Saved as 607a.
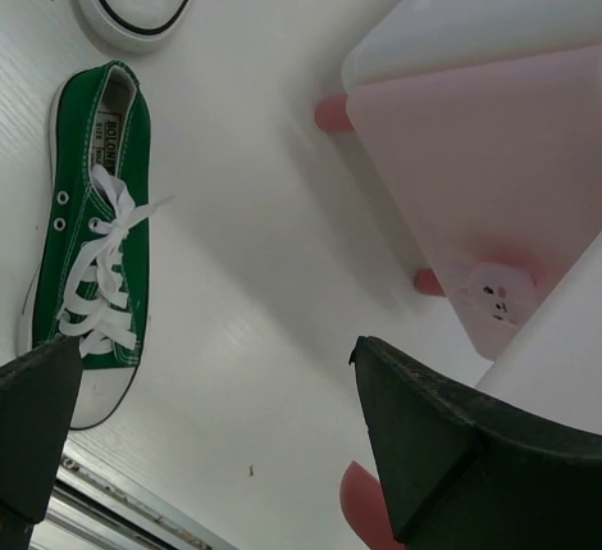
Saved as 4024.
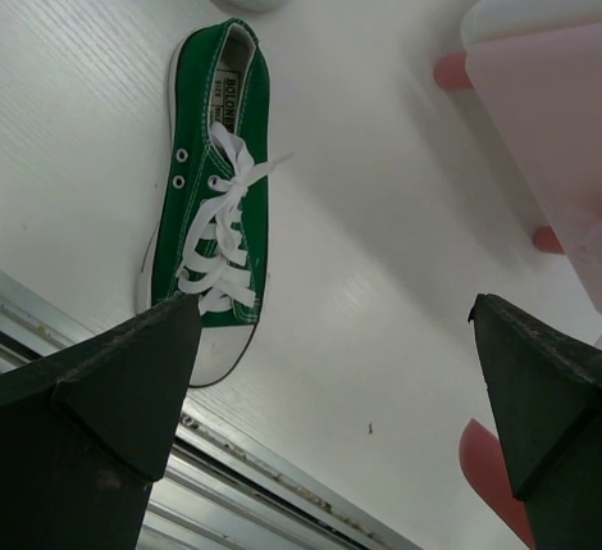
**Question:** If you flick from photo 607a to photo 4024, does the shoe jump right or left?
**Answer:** Right.

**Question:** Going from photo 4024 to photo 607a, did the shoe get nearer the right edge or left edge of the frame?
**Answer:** Left edge.

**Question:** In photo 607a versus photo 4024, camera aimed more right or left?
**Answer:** Right.

